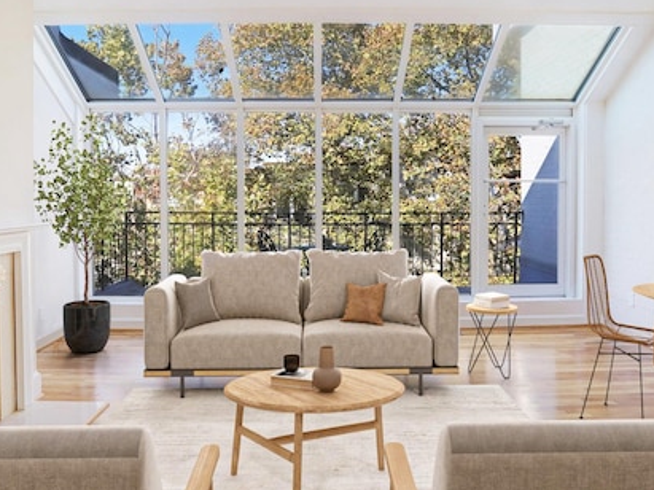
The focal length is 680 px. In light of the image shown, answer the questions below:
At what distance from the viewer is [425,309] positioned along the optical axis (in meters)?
4.81

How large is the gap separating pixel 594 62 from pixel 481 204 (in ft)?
5.70

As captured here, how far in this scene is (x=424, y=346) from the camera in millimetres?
4570

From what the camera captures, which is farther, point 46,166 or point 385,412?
point 46,166

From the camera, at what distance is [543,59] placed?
6454 millimetres

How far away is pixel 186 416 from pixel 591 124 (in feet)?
16.2

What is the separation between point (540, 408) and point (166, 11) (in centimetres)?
412

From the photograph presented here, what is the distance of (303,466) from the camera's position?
3.38 m

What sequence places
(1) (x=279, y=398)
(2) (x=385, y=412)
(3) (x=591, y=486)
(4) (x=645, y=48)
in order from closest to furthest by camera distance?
1. (3) (x=591, y=486)
2. (1) (x=279, y=398)
3. (2) (x=385, y=412)
4. (4) (x=645, y=48)

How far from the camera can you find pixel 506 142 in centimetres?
703

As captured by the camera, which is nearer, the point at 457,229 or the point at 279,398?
the point at 279,398

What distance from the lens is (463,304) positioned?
6.79 meters

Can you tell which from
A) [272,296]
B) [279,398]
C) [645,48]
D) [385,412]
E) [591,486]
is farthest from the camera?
[645,48]

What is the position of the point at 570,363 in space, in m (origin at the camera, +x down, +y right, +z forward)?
(0.94, 1.94, 5.46)

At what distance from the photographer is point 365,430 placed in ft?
11.5

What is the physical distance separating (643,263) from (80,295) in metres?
5.47

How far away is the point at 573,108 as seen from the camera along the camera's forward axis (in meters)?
7.01

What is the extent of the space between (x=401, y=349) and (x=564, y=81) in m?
3.71

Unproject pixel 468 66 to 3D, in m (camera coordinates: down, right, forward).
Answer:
(-1.73, 1.37, 6.48)

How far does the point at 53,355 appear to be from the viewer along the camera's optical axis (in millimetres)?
5754

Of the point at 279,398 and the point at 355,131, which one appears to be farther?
the point at 355,131

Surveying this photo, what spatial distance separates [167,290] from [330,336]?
1.14 meters

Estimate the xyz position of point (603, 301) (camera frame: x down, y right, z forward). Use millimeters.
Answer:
(371, 1830, 4507)
